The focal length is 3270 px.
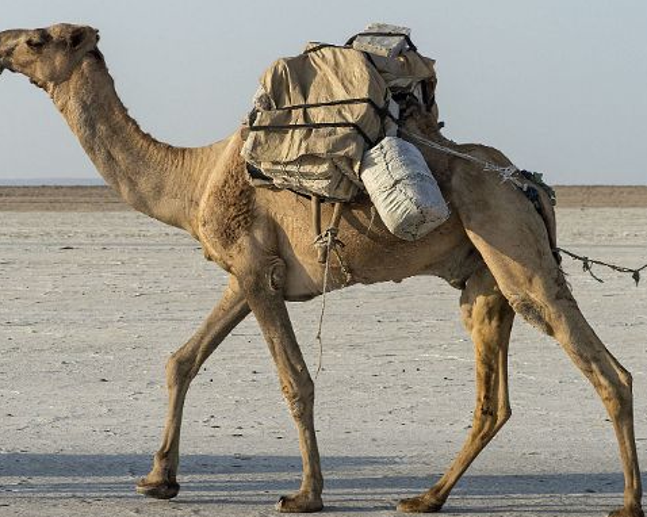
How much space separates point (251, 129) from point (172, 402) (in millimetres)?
1861

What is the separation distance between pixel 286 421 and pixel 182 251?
36249 millimetres

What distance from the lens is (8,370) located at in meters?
26.9

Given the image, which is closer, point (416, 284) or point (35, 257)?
point (416, 284)

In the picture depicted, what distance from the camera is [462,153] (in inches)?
656

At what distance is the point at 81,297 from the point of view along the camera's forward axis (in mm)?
39456

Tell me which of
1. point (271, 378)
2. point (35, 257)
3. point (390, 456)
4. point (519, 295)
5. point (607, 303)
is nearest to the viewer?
point (519, 295)

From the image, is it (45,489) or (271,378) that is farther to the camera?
(271,378)

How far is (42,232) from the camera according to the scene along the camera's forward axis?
74.7 meters

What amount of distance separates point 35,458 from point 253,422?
2.90 meters

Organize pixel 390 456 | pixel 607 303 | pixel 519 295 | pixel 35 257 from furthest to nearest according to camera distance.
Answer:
pixel 35 257 → pixel 607 303 → pixel 390 456 → pixel 519 295

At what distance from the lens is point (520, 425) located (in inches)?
871

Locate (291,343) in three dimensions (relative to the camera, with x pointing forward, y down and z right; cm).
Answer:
(1724, 45, -17)

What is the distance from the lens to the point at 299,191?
54.8ft

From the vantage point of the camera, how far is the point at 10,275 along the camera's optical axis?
1818 inches

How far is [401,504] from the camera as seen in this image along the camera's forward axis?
55.7 ft

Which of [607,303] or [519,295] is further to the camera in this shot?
[607,303]

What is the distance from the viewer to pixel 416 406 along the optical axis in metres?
23.6

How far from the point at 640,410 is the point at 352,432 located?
8.98 feet

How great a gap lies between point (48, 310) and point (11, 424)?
1439cm

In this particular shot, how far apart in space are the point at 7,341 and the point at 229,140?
12936mm

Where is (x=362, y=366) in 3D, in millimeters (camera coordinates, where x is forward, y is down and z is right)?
(27576, 907, 325)

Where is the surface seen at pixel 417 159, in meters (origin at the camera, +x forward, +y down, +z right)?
(16.04, -0.49, 0.46)
